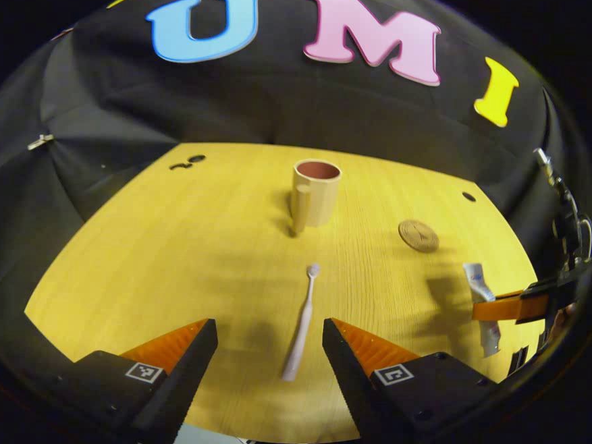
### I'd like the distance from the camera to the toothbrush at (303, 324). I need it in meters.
0.224 meters, roughly.

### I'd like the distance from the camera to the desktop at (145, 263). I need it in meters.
0.261 meters, roughly.

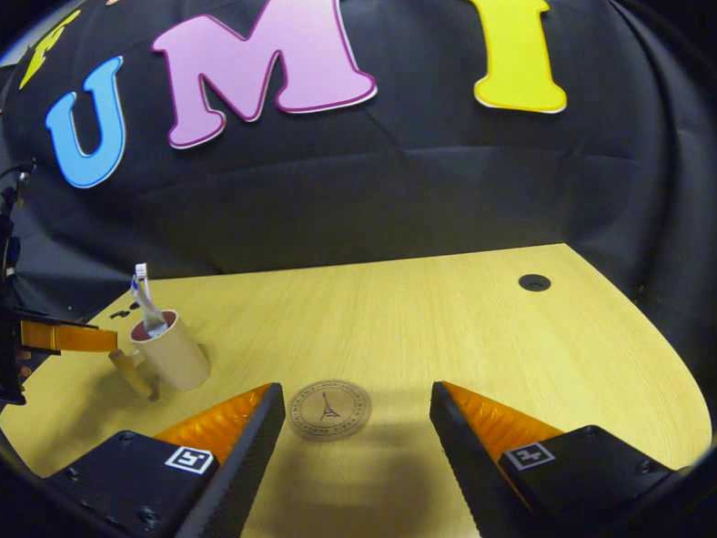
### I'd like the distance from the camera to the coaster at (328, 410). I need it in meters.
0.271 meters, roughly.

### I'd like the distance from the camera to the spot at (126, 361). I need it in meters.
0.253 meters, roughly.

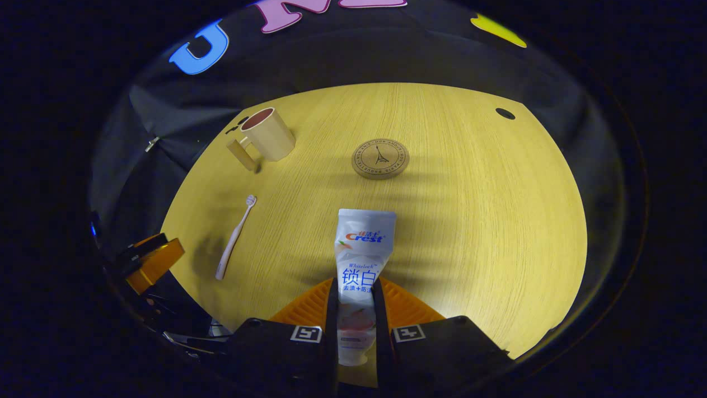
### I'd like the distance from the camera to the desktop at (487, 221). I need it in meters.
0.190 meters, roughly.

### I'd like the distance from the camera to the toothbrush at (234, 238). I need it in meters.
0.260 meters, roughly.

